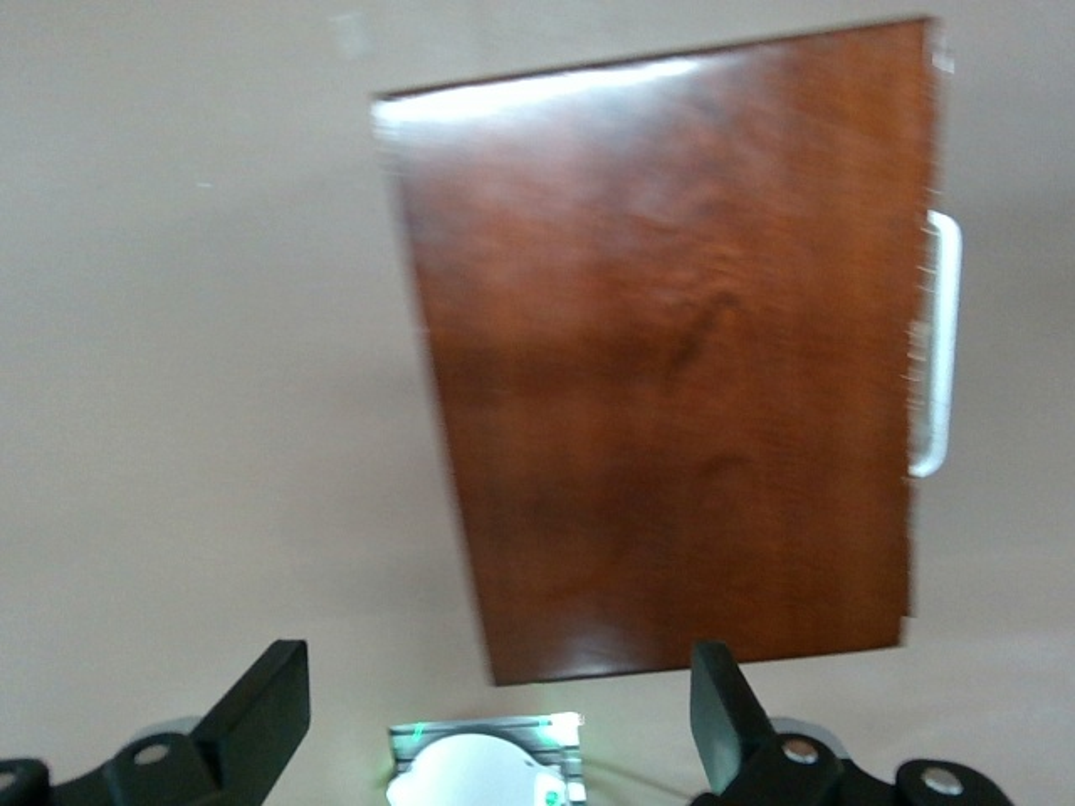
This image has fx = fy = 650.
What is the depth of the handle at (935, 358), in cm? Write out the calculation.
True span ≈ 22.7 cm
Endpoints: (927, 476), (946, 215)
Span in the image = sqrt((946 - 927)^2 + (476 - 215)^2) = 262 px
Depth = focal length * true span / span in the image = 650 * 22.7 / 262 = 56.3 cm
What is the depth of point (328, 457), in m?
0.593
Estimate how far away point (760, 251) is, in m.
0.321
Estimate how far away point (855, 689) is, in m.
0.661
